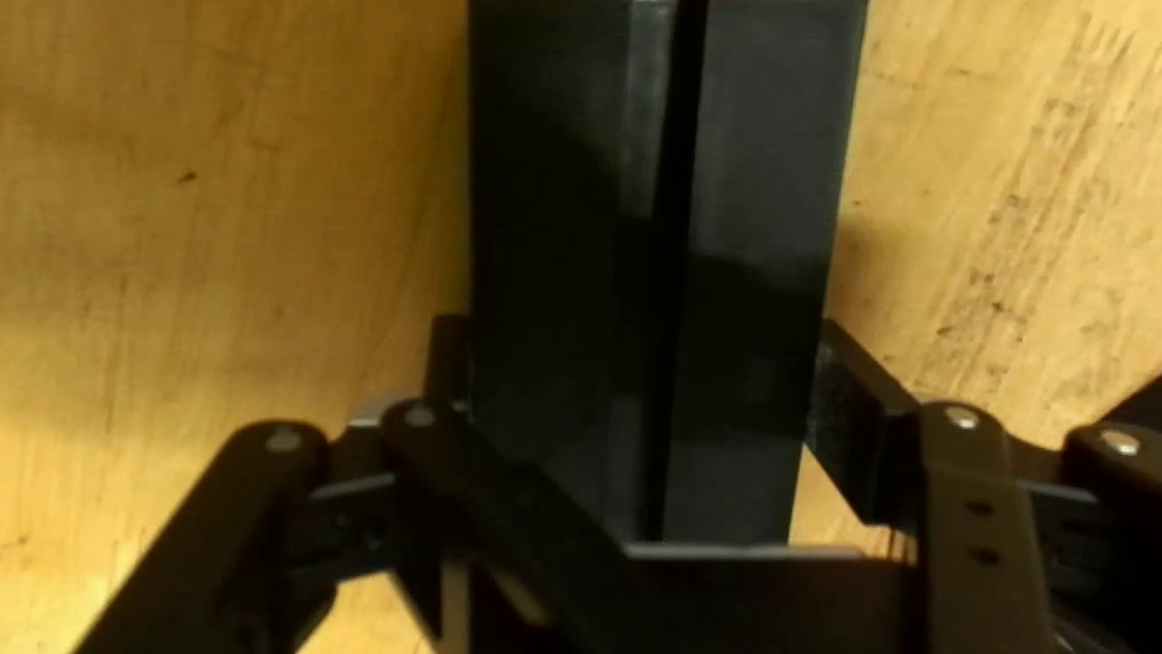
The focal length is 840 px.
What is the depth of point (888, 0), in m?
0.15
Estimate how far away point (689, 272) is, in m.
0.14
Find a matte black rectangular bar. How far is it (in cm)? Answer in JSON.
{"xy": [780, 68], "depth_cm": 12.9}
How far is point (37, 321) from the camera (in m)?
0.17
